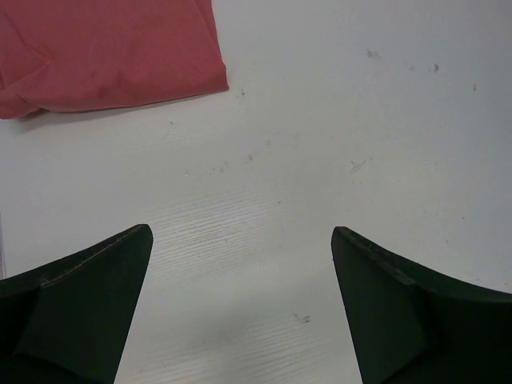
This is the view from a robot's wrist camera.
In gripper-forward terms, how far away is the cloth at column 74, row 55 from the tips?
26.2 cm
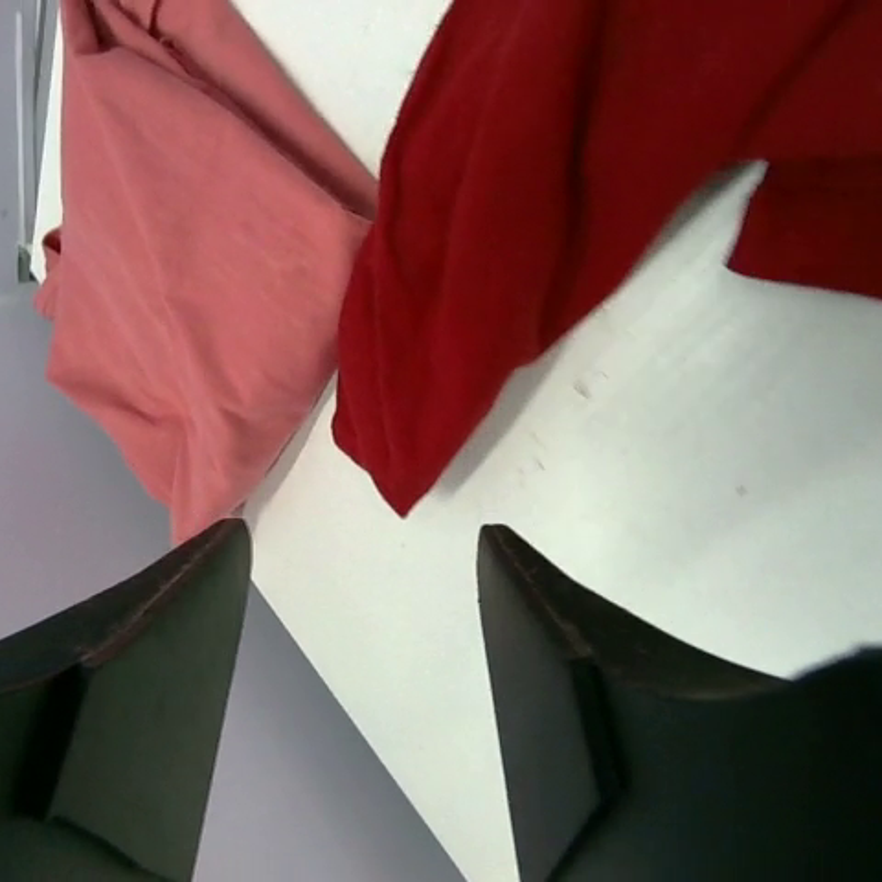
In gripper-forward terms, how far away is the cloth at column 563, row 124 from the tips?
10.5 cm
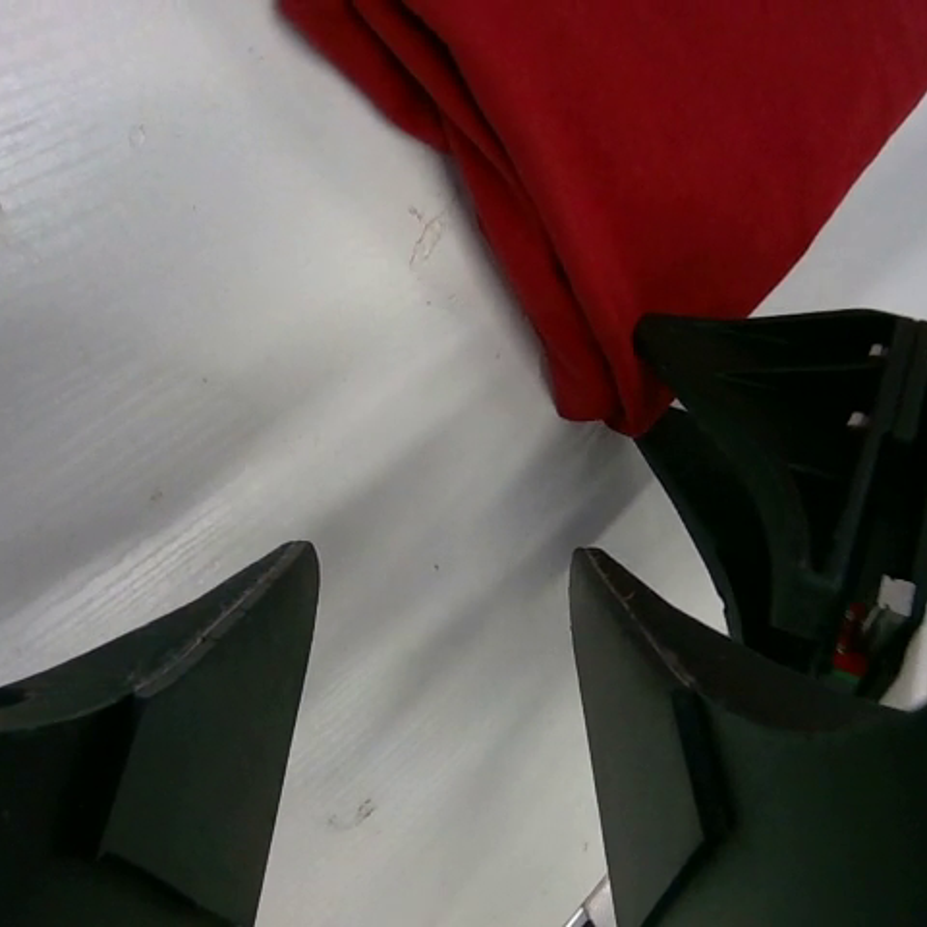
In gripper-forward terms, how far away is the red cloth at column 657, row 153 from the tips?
14.7 cm
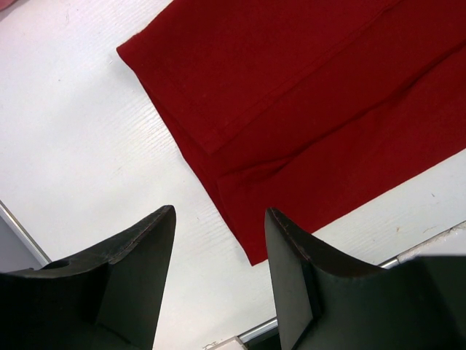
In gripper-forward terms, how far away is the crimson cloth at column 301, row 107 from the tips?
14.1 cm
